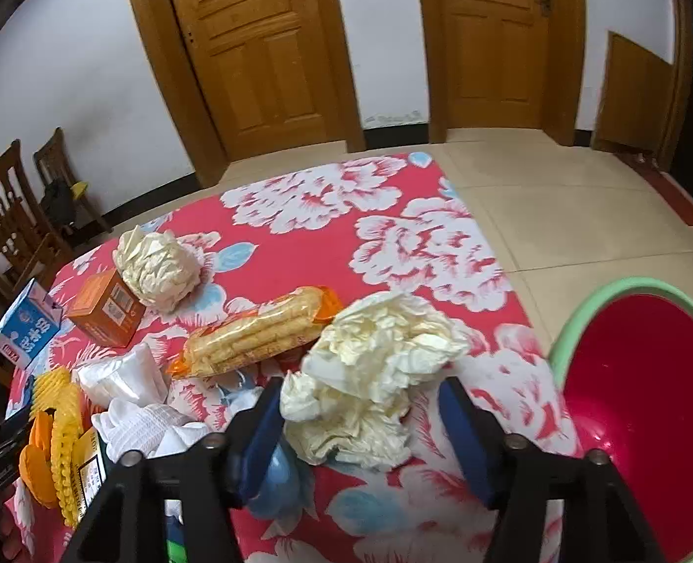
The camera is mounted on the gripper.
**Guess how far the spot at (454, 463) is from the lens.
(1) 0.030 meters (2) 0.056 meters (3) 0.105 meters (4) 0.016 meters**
3

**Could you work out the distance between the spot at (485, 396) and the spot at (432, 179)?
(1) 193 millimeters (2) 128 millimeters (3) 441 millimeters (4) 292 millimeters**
1

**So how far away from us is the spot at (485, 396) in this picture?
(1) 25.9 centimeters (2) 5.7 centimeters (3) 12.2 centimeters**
3

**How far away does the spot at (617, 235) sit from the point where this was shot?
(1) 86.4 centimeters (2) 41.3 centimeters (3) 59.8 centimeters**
1

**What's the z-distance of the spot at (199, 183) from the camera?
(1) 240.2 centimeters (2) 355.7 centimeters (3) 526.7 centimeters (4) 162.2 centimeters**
4

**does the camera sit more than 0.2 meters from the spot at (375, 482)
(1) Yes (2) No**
2

